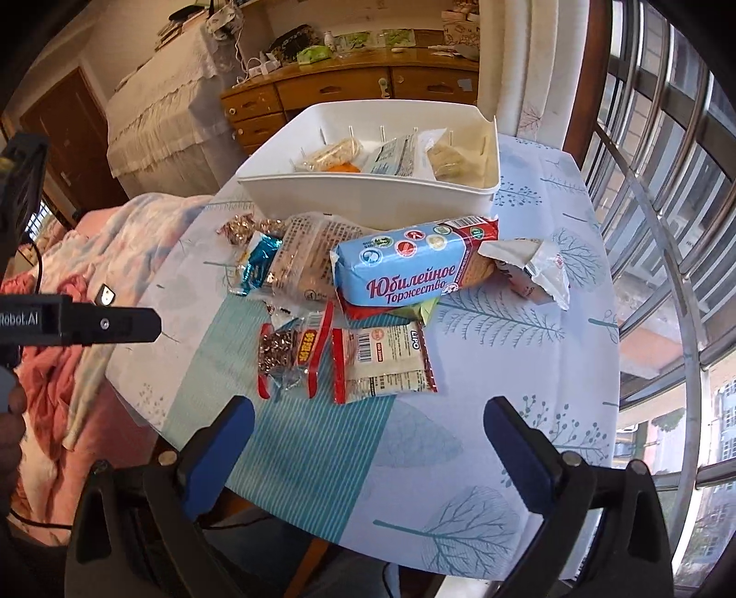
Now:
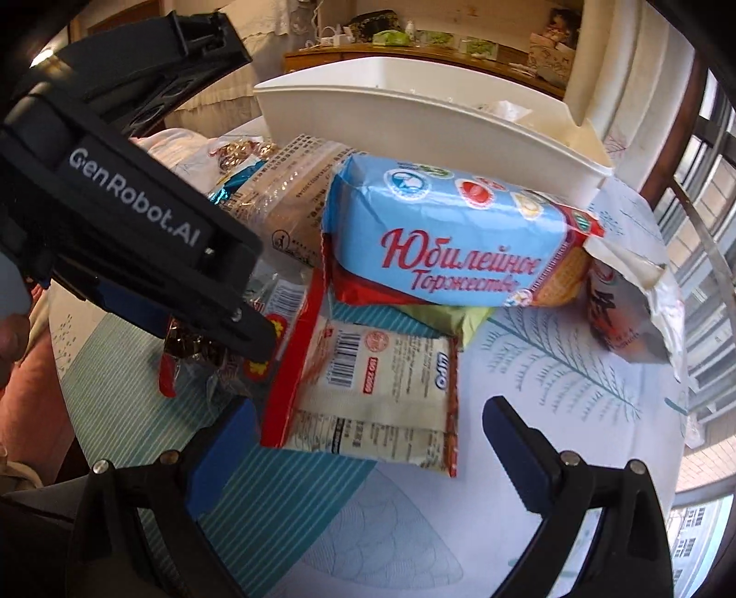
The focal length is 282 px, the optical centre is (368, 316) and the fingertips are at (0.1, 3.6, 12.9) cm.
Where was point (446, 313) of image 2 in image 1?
[411, 309]
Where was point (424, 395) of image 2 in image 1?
[409, 354]
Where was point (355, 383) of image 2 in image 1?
[373, 358]
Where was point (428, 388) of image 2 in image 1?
[410, 350]
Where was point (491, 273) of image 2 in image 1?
[427, 282]
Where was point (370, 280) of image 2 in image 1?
[366, 306]
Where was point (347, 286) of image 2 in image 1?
[355, 311]
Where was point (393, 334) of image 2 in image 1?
[385, 328]
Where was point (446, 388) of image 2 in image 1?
[419, 347]
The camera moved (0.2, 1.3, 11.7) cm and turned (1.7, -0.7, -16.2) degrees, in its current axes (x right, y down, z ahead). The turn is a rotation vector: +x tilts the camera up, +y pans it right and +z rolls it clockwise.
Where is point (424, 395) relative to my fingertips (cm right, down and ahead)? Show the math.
Match in image 1: (409, 354)
Lens distortion: small
Corrected for the turn = (409, 354) rotated by (-1.7, 0.7, 16.2) degrees = (399, 373)
Parallax in x = 399 − 424 = -25 px
Pixels from centre = 399 − 368 = 31 px
Depth = (focal length × move right − pixels from centre × move ahead) / parallax = (282 × 0.2 − 31 × 11.7) / (-25) = (56.4 − 362.7) / (-25) = -306.3 / (-25) = 12.3 cm
Right of the camera ≈ 2.5 cm
Down from the camera ≈ 3.6 cm
From the fingertips = (right, down, depth) − fingertips = (2.5, 3.6, 12.3) − (0.1, 3.6, 12.9) = (2.4, 0.0, -0.6) cm
Between the fingers? maybe
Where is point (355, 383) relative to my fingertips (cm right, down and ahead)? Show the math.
Match in image 1: (373, 358)
Lens distortion: too large to triangulate
Depth by eye ≈ 12.0 cm
Right of the camera = (x − centre x) × depth / focal length = (355 − 368) × 12.0 / 282 = -0.6 cm
Down from the camera = (y − centre y) × depth / focal length = (383 − 316) × 12.0 / 282 = 2.9 cm
From the fingertips = (right, down, depth) − fingertips = (-0.6, 2.9, 12.0) − (0.1, 3.6, 12.9) = (-0.7, -0.7, -0.9) cm
Between the fingers? yes
